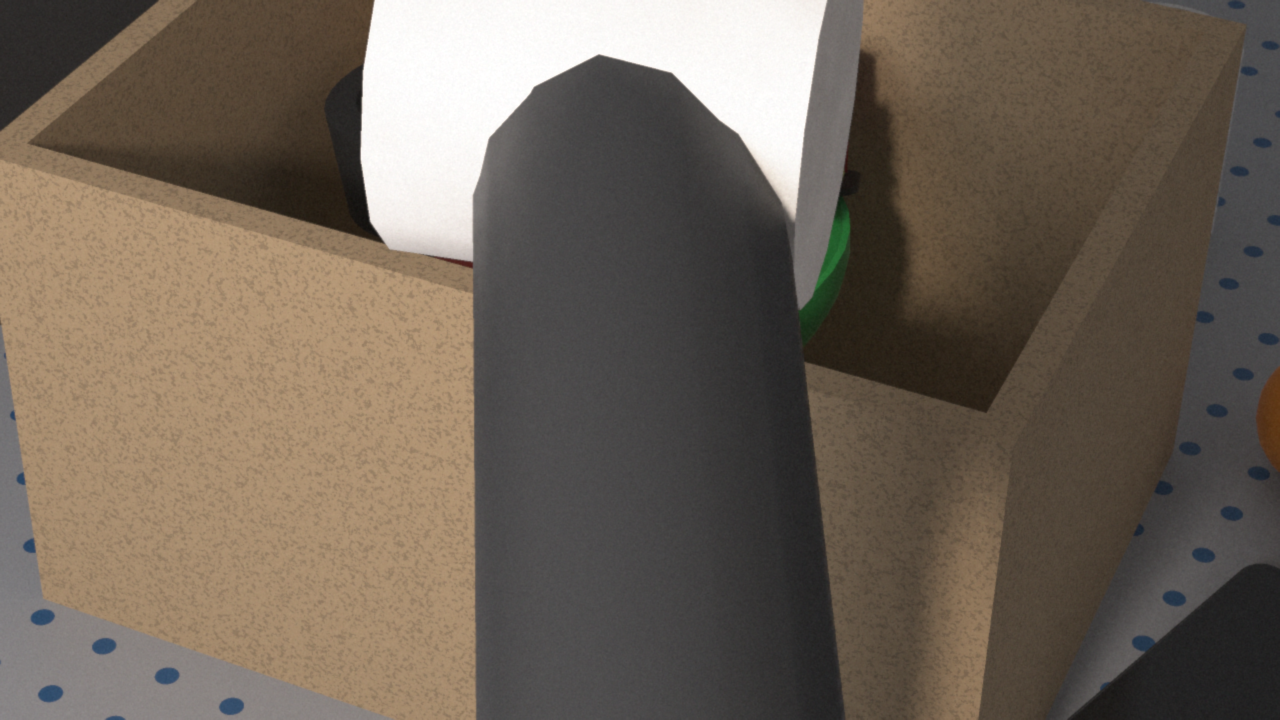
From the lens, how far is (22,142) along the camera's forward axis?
1013 mm

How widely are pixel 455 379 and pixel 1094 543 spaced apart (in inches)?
11.12

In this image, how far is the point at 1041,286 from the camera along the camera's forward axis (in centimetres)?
119.5

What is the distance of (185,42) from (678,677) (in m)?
0.666

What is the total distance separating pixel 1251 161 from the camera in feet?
4.674

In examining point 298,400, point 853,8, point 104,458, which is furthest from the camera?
point 104,458

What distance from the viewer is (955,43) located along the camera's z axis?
3.756 feet

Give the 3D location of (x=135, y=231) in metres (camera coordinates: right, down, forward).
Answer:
(-0.183, -0.047, 0.994)

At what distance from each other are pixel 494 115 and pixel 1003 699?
45.3 centimetres

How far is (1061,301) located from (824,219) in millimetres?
306

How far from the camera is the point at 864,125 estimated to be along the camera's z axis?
3.895 feet

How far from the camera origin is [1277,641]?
1.119 m

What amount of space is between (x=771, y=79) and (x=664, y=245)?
0.178ft

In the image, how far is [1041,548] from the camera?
0.979 meters

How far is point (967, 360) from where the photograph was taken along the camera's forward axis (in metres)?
1.234

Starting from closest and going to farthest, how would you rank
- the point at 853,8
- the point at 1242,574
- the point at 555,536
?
the point at 555,536 → the point at 853,8 → the point at 1242,574

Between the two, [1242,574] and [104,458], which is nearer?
[104,458]

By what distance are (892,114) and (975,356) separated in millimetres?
124

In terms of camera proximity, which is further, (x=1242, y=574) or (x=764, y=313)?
(x=1242, y=574)

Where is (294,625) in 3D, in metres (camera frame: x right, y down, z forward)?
(-0.136, 0.105, 1.080)

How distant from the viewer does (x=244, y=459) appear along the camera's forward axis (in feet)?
3.406

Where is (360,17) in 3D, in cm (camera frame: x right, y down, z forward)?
(-12.6, -15.5, 123.7)

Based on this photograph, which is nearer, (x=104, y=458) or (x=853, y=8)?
(x=853, y=8)
